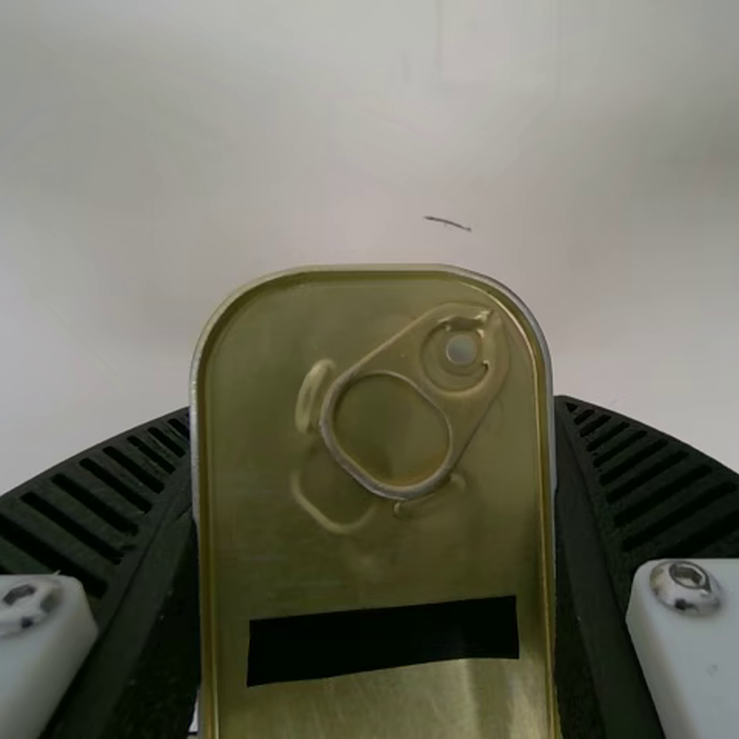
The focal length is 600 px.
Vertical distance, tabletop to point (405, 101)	0.000 m
